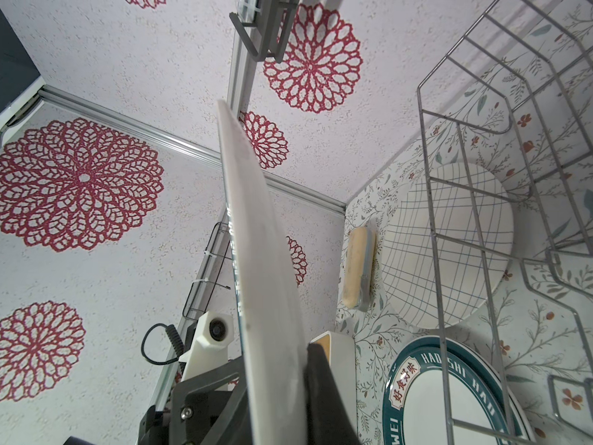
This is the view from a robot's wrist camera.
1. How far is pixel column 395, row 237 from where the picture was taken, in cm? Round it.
approximately 51 centimetres
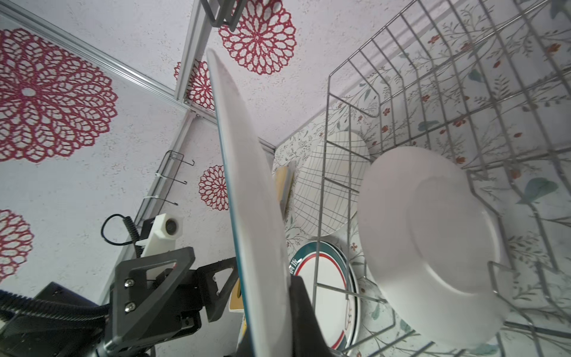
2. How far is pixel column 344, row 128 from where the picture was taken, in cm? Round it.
approximately 52 centimetres
